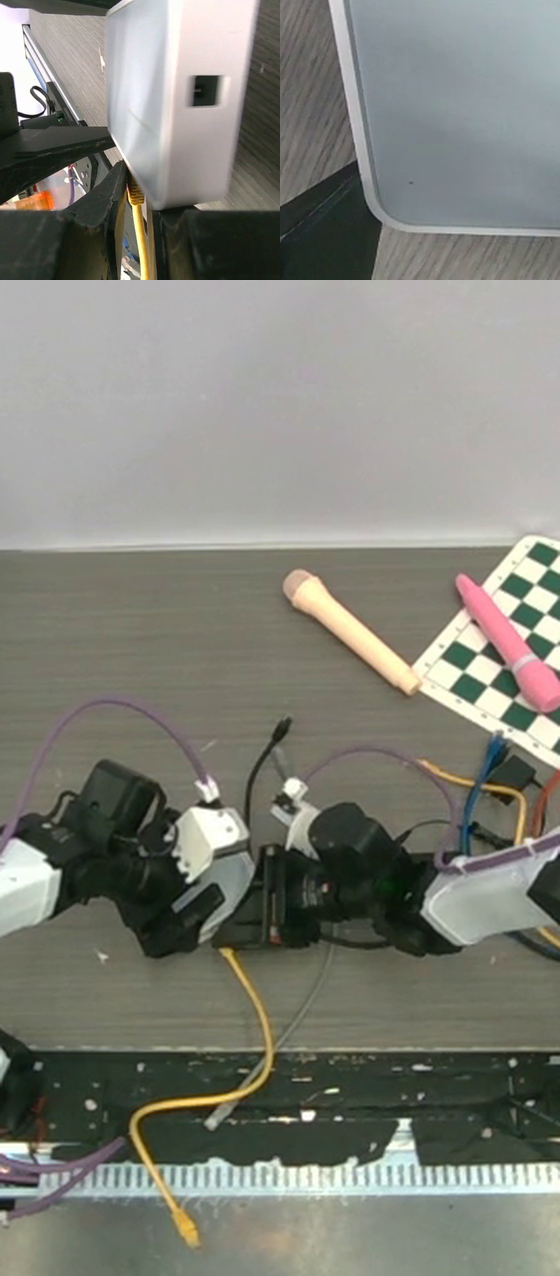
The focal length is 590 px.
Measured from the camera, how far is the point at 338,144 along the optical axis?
169 millimetres

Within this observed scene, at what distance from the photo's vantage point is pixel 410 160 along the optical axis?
12.5cm

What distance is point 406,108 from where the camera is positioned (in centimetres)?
11.6

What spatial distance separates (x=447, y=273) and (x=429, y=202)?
0.06 meters

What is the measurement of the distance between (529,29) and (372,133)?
40mm

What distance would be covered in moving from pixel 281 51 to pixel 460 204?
0.212ft

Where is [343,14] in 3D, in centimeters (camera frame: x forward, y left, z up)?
(10.3, 1.3, 2.1)

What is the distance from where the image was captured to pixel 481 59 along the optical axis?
10.6 centimetres

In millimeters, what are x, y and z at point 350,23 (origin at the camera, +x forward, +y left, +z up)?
(105, 12, 20)

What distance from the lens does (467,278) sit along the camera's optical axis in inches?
7.15

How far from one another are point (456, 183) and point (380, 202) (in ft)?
0.06

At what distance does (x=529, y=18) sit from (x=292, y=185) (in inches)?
3.86

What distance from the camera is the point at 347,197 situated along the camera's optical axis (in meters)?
0.13

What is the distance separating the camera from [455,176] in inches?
5.00

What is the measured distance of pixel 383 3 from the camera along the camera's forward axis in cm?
10.2

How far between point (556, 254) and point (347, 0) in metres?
0.11

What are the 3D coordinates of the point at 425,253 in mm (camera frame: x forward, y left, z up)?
(179, -2, -33)

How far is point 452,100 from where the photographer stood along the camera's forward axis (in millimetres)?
113
